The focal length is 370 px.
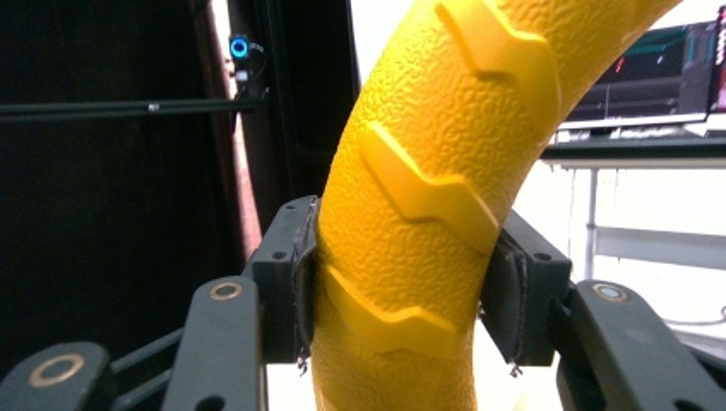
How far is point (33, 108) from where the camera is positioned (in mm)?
868

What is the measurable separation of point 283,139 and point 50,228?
79.8 centimetres

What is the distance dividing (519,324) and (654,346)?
0.90 inches

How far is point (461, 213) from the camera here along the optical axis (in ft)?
0.223

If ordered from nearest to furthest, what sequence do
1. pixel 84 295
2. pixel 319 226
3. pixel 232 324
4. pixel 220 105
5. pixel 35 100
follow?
pixel 232 324
pixel 319 226
pixel 35 100
pixel 84 295
pixel 220 105

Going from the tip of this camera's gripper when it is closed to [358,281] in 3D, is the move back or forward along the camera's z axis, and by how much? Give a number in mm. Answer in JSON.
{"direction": "back", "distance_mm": 38}

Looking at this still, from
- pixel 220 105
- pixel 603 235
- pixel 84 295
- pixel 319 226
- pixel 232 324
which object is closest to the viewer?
pixel 232 324

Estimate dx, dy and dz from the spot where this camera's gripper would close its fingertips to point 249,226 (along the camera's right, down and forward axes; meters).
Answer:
(-0.478, 0.084, 1.432)

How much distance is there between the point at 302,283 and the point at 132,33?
1.349 meters

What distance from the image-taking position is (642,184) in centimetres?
144.0

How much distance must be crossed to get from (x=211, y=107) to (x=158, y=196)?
343 millimetres

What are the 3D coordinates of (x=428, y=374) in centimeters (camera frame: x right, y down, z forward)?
(1.4, 3.6, 7.9)

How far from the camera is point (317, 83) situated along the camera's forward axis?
144.4 cm

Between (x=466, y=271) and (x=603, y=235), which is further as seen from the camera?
(x=603, y=235)

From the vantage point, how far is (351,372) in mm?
81

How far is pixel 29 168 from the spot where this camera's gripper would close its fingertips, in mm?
1193

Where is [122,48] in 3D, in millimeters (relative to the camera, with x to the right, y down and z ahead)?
(-710, -463, 1092)

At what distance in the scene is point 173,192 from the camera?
125.5 centimetres

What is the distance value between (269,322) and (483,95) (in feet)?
0.194

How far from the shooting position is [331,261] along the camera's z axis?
0.078 meters

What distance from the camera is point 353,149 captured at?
0.073 metres

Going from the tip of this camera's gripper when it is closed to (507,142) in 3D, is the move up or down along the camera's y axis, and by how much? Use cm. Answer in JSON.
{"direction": "up", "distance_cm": 1.7}

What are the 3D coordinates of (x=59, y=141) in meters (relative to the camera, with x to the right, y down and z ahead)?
(-0.805, -0.169, 0.980)

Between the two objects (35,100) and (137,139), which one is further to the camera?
(137,139)

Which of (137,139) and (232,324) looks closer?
(232,324)

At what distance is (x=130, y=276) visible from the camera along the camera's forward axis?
115.4 cm
